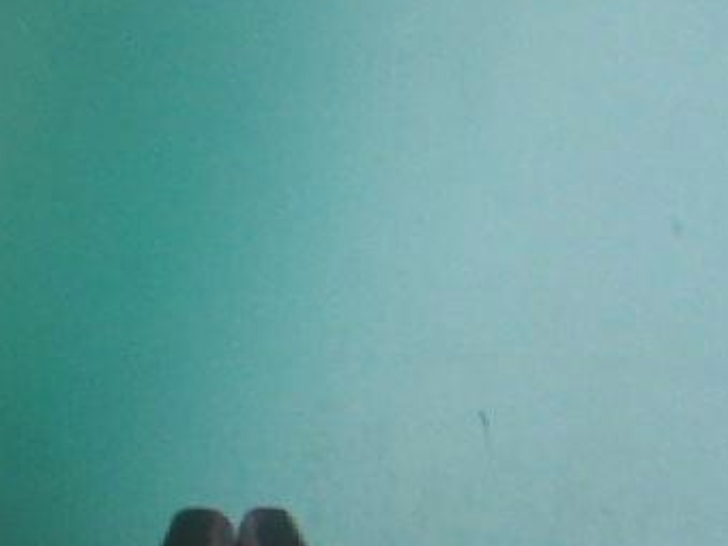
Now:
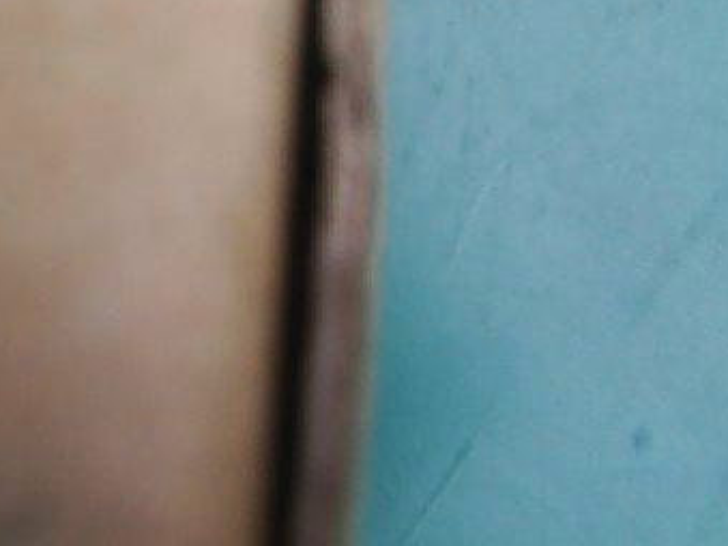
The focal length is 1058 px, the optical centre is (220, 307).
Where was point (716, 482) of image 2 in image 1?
out of view
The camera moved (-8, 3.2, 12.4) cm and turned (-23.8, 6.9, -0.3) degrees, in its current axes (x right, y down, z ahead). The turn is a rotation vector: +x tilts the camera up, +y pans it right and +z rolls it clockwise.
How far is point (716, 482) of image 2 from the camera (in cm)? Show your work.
Match in image 1: out of view, so can't triangulate
Depth ≈ 23.0 cm
